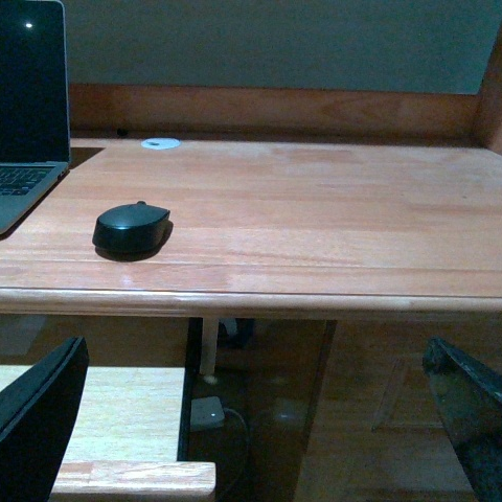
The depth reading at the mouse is 13.7 inches.
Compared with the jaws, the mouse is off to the left.
